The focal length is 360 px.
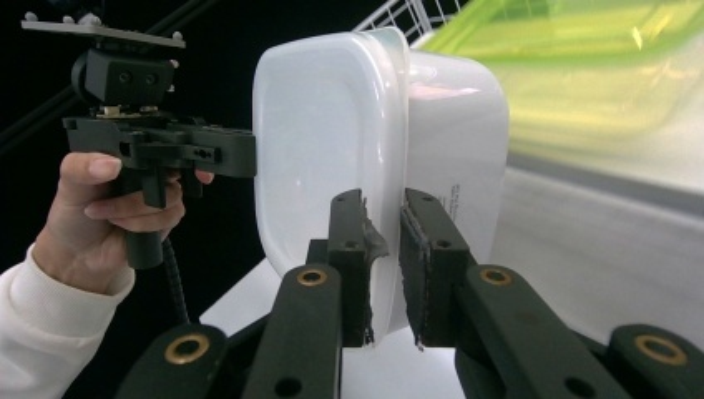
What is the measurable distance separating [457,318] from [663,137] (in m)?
0.157

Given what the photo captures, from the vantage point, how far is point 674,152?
0.153 metres

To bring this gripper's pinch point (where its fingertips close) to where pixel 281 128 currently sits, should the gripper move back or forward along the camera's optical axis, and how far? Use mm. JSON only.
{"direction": "forward", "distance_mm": 75}

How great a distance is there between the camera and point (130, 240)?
262mm

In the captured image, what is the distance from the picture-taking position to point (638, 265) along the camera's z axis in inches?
12.06

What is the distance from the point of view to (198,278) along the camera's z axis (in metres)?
1.226

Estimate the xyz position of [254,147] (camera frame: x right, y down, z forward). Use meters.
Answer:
(-0.056, -0.030, 0.208)

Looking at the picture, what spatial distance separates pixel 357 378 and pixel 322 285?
359mm

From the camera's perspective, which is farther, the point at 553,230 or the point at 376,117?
the point at 553,230

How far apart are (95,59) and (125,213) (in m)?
0.099

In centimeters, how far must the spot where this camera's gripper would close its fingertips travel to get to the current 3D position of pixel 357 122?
3.5

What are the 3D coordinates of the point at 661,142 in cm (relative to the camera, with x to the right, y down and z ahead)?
(13.9, -2.5, 16.0)

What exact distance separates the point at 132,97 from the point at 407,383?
0.339m

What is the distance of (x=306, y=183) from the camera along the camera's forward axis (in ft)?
0.575

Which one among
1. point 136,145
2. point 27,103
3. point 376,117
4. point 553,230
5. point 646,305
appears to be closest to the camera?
point 376,117

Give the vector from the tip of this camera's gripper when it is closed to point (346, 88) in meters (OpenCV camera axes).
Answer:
(-0.011, -0.046, 0.016)

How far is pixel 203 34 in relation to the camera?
96.9cm

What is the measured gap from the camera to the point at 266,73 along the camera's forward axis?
19.2cm

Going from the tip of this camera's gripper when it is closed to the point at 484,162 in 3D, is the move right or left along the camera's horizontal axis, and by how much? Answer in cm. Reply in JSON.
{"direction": "right", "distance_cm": 4.8}

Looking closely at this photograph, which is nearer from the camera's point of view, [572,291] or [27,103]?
[572,291]

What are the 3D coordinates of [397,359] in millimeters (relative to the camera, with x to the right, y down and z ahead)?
(48, 167, 374)

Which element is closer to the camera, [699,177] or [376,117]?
[376,117]

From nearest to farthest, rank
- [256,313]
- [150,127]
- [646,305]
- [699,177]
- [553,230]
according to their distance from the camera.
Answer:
[699,177] < [150,127] < [646,305] < [553,230] < [256,313]

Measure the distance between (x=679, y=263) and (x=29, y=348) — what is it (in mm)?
531

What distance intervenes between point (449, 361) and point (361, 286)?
318 mm

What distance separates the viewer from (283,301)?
63mm

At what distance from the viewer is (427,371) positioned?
1.149 feet
